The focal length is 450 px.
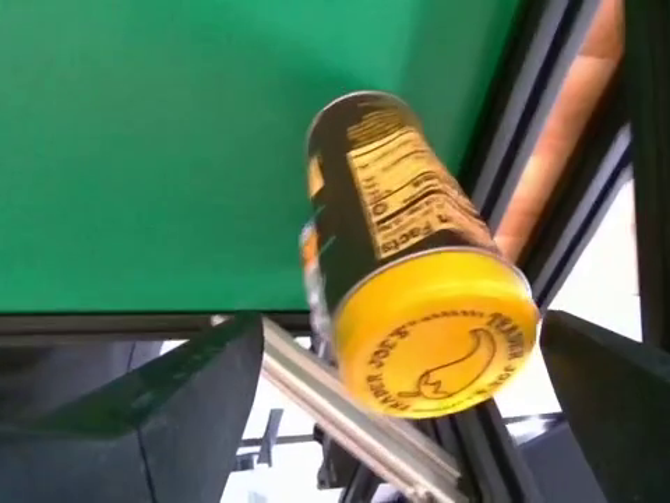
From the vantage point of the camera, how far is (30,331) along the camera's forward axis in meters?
0.246

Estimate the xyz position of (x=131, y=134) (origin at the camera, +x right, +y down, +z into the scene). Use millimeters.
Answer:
(-81, -47, 187)

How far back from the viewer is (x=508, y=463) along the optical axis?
0.169m

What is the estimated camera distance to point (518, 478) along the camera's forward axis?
0.165 m

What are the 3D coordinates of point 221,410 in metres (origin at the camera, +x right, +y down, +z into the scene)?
(-0.020, 0.029, 0.084)

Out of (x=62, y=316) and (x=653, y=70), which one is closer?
(x=653, y=70)

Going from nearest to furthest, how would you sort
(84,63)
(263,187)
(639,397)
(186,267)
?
(639,397)
(84,63)
(263,187)
(186,267)

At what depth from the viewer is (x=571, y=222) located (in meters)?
0.218

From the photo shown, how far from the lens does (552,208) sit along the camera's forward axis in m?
0.225

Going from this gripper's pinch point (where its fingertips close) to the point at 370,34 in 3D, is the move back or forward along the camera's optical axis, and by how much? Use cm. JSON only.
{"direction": "forward", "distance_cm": 6.0}

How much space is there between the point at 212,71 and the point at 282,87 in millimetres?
26

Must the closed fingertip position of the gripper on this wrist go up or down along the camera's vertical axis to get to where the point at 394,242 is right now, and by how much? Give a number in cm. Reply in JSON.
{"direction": "up", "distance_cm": 2.0}

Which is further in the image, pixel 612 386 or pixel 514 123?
pixel 514 123

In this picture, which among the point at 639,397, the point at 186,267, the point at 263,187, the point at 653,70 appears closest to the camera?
the point at 639,397

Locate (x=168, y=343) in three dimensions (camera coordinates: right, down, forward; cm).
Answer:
(-9.4, 5.2, 26.5)

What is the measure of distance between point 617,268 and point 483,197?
0.112m

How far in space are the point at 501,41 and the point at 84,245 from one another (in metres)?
0.204

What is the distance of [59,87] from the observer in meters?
0.173

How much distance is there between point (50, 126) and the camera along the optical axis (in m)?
0.182

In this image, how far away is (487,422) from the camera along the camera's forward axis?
18.2 cm

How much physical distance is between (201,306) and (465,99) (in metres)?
0.171

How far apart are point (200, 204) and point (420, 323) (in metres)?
0.152

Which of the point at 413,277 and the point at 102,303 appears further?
the point at 102,303

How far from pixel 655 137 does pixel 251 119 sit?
0.141 meters

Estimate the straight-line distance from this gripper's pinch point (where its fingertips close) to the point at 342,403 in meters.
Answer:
0.095

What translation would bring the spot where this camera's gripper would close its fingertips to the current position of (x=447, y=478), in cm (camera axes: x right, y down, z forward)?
(2.6, 7.3, 7.0)

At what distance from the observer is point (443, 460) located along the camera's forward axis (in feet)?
0.592
